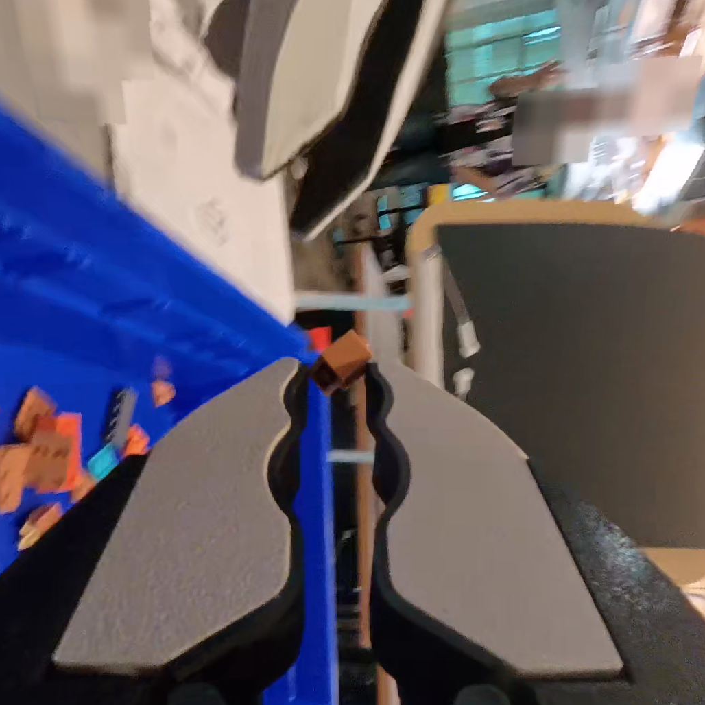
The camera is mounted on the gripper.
viewer distance to the spot at (334, 326):
74.0 in.
the spot at (218, 363) vs the spot at (226, 173) farther:
The spot at (226, 173).
3D distance between the spot at (201, 556) and the spot at (204, 313):
6.9 in.
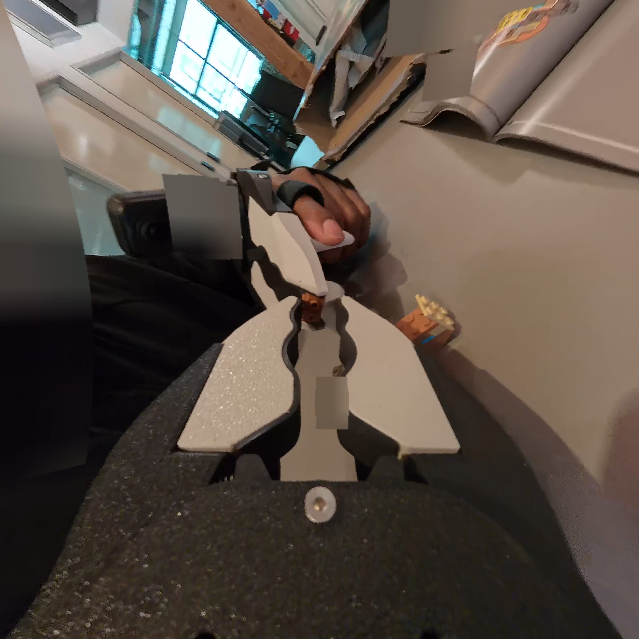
viewer distance to the spot at (269, 5):
80.7 in.
the spot at (434, 623) vs the spot at (233, 125) farther:
The spot at (233, 125).
3D distance between the spot at (369, 200) and the spot at (269, 5):
114.2 in.
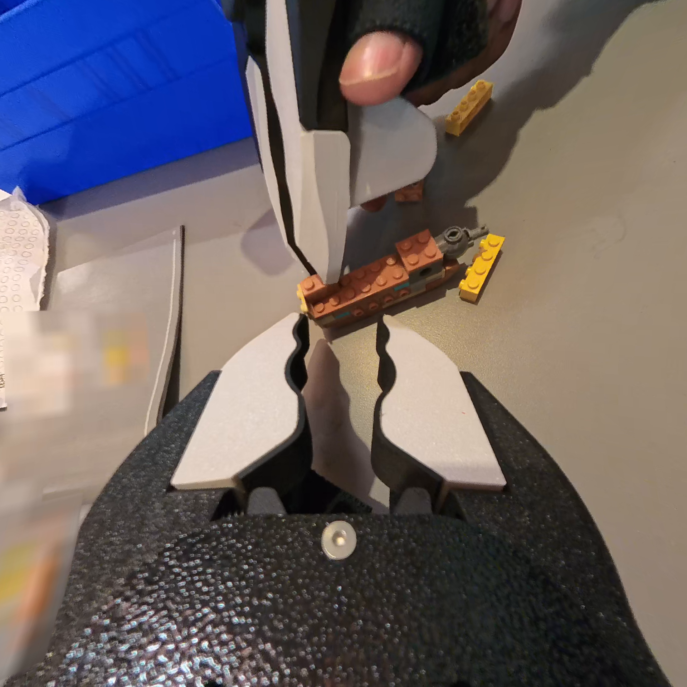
viewer distance to the spot at (152, 78):
7.2 in.
the spot at (230, 84) vs the spot at (323, 189) farther:
The spot at (230, 84).
3D distance between the spot at (323, 189) and the spot at (152, 78):
7.3 in.
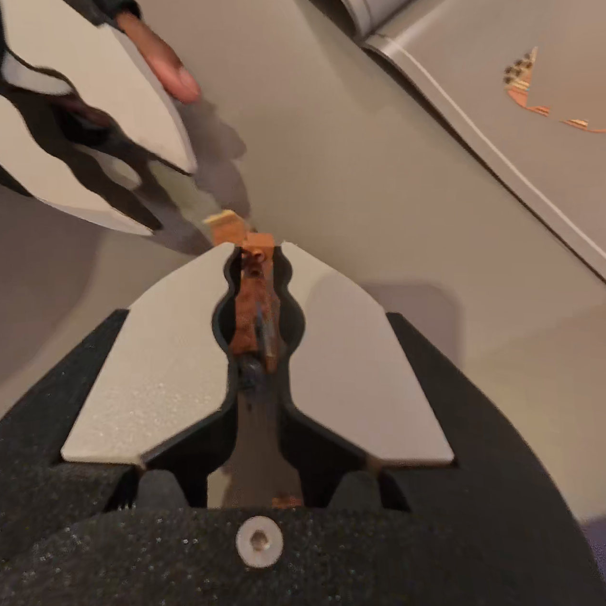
viewer distance to the spot at (420, 348):
3.5 in.
the spot at (347, 344) vs the spot at (601, 434) farther:
The spot at (601, 434).
3D distance between the spot at (420, 348) and the spot at (601, 434):
4.1 in.
